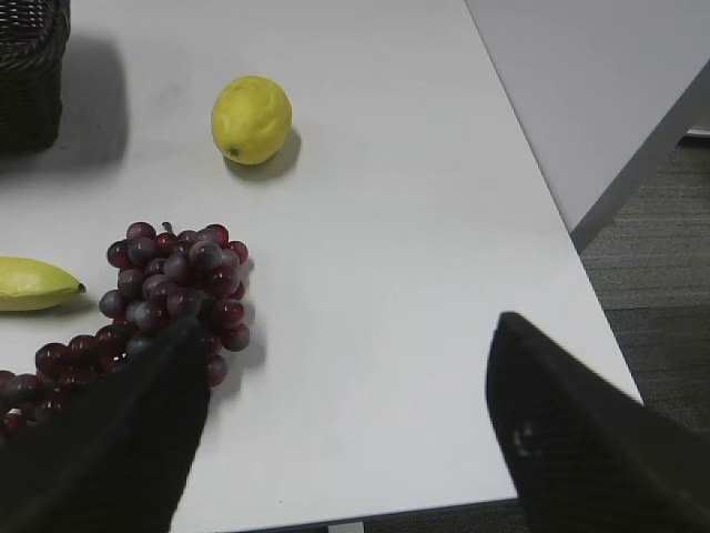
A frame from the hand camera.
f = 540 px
Q1. Say whether the banana @ (33, 283) is located less than 0.2 meters from the camera that shot this. Write 1 for yes and 0 for no.
A1. 0

Q2. Let me know whether the surface at (327, 293) is farther from the camera than 0.2 meters. Write 1 for yes and 0 for no.
A2. 1

Q3. Could you work out the distance between the surface at (269, 351) and the banana @ (33, 283), in m? Digits only.
A3. 0.146

Q4. What's the distance to the surface at (9, 301) from the camera position, in m? Digits only.
A4. 0.329

Q5. depth from camera for the surface at (181, 166)
(in m) Digits only.
A5. 0.435

Q6. I wonder if the surface at (591, 515) is further away from the camera than the surface at (223, 301). Write 1 for yes and 0 for no.
A6. 0

